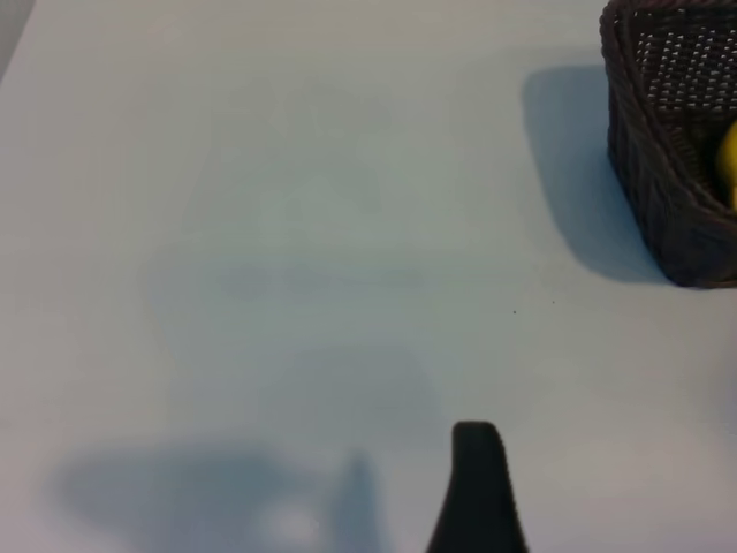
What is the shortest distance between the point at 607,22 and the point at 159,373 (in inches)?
11.85

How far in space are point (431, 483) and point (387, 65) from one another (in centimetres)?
28.1

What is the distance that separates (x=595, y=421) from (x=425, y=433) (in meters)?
0.081

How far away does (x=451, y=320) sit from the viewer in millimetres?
308

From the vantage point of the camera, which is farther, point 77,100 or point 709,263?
point 77,100

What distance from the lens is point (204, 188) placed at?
1.144 ft

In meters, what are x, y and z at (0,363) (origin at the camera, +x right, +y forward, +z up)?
(-0.178, 0.285, -0.048)

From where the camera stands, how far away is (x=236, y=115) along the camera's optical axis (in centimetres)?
38.3

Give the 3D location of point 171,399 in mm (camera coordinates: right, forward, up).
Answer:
(-95, 279, -64)

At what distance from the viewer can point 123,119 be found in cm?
37.7

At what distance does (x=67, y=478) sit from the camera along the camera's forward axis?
25.7cm

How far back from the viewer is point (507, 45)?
1.421ft

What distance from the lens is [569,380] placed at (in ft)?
0.958

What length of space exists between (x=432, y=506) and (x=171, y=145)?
255 millimetres

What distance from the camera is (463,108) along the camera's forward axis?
395mm

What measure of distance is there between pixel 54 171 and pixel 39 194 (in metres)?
0.018

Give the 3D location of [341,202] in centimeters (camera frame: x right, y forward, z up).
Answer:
(-2.0, 34.8, 3.5)

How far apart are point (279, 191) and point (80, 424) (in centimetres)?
15.9

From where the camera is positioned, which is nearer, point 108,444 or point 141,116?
point 108,444

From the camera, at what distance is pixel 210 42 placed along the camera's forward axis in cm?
42.1
